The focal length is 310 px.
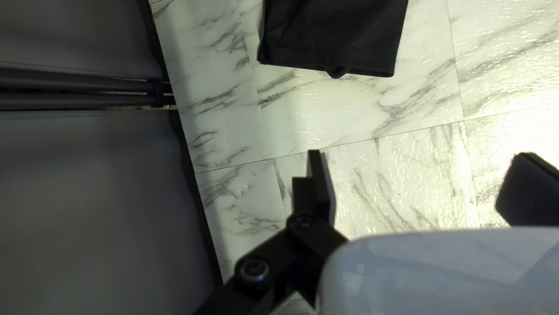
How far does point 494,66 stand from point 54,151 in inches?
23.40

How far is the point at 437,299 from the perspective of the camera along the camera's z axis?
0.062 metres

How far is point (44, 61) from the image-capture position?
1.221ft

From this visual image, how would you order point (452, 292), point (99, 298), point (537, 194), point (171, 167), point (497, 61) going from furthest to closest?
point (171, 167) > point (497, 61) > point (99, 298) > point (537, 194) > point (452, 292)

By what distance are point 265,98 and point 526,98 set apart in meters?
0.389

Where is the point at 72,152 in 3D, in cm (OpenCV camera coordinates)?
(-26.0, -1.6, 39.2)

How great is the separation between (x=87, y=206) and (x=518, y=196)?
0.437 meters

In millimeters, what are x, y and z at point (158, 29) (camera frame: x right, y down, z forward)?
(-217, -241, 557)

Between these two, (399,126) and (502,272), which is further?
(399,126)

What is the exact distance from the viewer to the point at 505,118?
1.513 feet

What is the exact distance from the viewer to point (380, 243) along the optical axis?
2.94 inches

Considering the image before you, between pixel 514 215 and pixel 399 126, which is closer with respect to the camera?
pixel 514 215

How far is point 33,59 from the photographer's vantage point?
35.9 centimetres

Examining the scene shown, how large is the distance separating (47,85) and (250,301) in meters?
0.407

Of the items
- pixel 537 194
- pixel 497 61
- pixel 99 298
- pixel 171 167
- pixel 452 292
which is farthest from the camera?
pixel 171 167

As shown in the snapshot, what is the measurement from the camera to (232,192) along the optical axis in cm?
58.3

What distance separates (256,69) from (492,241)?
0.500 meters

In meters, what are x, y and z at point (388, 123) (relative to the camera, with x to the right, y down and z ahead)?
(0.171, -0.066, 0.501)

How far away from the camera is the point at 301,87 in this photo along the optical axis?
20.50 inches

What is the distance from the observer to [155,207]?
0.511 meters

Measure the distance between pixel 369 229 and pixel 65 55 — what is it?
51.3 cm

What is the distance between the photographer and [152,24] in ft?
1.851
